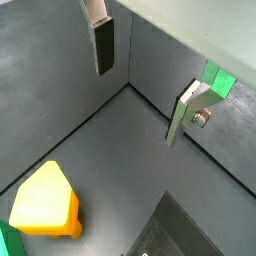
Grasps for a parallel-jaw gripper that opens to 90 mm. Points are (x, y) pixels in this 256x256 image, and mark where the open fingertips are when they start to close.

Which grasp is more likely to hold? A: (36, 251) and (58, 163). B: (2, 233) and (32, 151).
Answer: A

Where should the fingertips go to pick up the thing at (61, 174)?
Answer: [[19, 249], [74, 173]]

